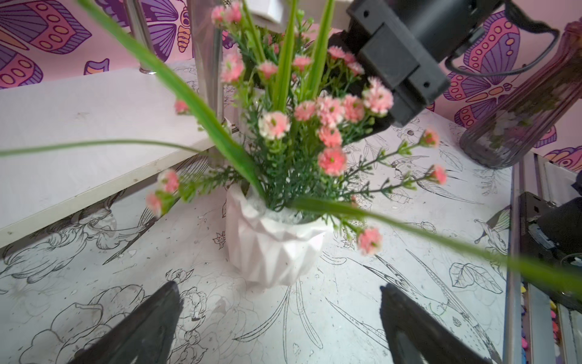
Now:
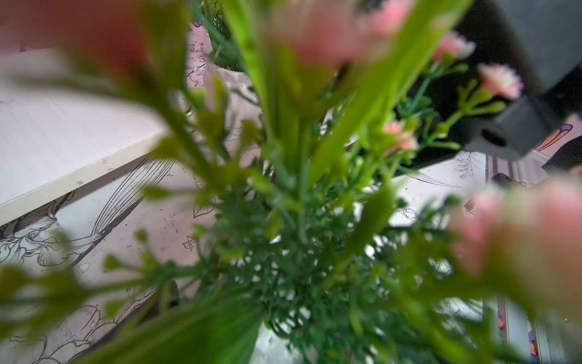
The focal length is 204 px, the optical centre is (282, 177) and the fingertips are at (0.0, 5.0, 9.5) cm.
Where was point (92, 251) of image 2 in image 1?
[138, 240]
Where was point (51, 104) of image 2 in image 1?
[117, 117]
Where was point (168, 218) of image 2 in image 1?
[200, 216]
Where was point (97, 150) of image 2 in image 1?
[150, 154]
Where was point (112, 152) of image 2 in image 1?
[162, 156]
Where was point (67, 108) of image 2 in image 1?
[127, 120]
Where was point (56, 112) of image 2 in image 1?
[121, 123]
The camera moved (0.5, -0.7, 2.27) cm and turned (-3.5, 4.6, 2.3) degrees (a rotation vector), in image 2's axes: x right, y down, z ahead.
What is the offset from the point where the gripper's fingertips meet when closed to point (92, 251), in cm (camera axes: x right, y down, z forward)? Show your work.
Match in image 1: (138, 240)
Lens distortion: small
Without the rotation = (138, 240) rotated by (3.5, -4.6, -2.3) degrees = (118, 236)
Parallax in x = 118 - 92 = 26 px
Pixels from centre = 118 - 282 = -164 px
Depth = (focal length * move right - pixels from centre * move ahead) / parallax = (204 * 0.5 - (-164) * 2.27) / 26 = (102 - (-372.28)) / 26 = 474.28 / 26 = 18.2 cm
Right of the camera ~ -16.9 cm
Down from the camera ~ 6.2 cm
From the fingertips = (right, down, depth) - fingertips = (-16.9, 6.2, 18.2) - (0.0, 5.0, 9.5) = (-16.9, 1.2, 8.7) cm
Between the fingers? no
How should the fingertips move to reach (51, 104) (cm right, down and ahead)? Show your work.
Match in image 1: (117, 117)
Lens distortion: small
Without the rotation = (117, 117) rotated by (3.5, -4.6, -2.3) degrees = (81, 106)
Parallax in x = 81 - 51 = 30 px
Pixels from centre = 81 - 282 = -201 px
Depth = (focal length * move right - pixels from centre * move ahead) / parallax = (204 * 0.5 - (-201) * 2.27) / 30 = (102 - (-456.27)) / 30 = 558.27 / 30 = 18.6 cm
Right of the camera ~ -21.1 cm
Down from the camera ~ -6.3 cm
From the fingertips = (right, down, depth) - fingertips = (-21.1, -6.3, 18.6) - (0.0, 5.0, 9.5) = (-21.1, -11.3, 9.1) cm
Between the fingers? no
